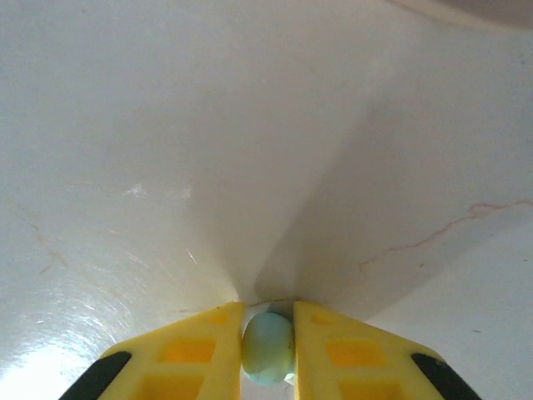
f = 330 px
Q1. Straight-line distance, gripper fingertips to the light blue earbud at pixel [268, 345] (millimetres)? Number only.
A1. 11

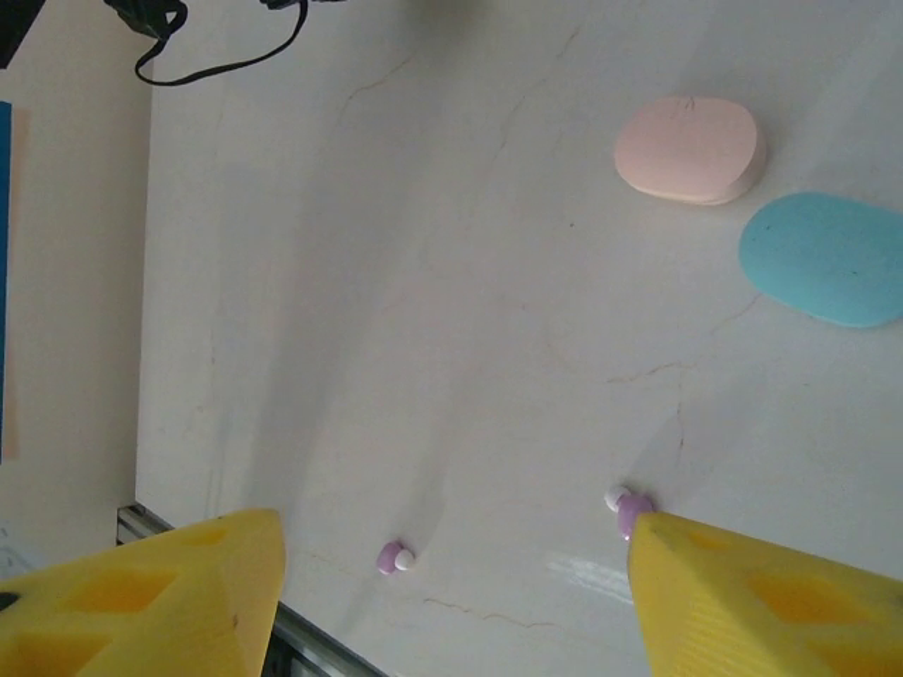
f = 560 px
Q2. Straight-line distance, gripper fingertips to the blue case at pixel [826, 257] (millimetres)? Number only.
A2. 175

